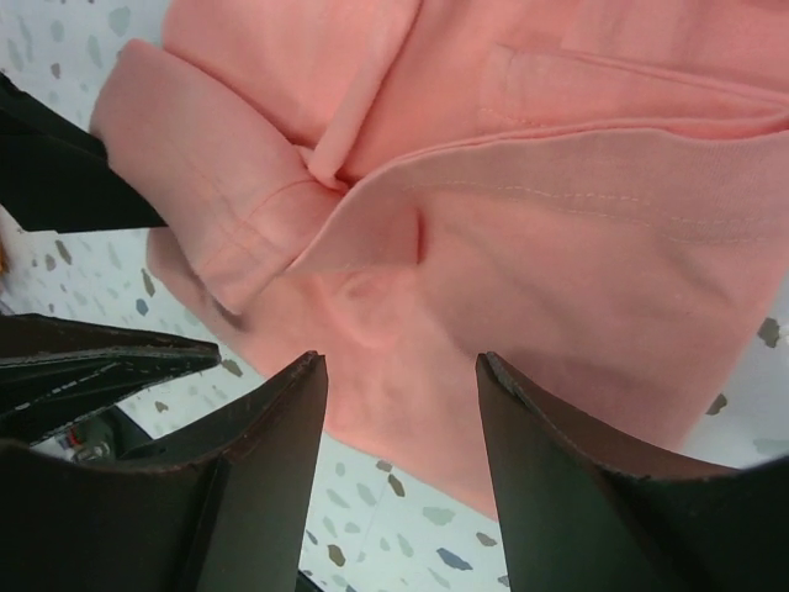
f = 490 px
Q: How far would my fingertips travel in a straight line to get to the pink cloth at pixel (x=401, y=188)?
A: 5.3 cm
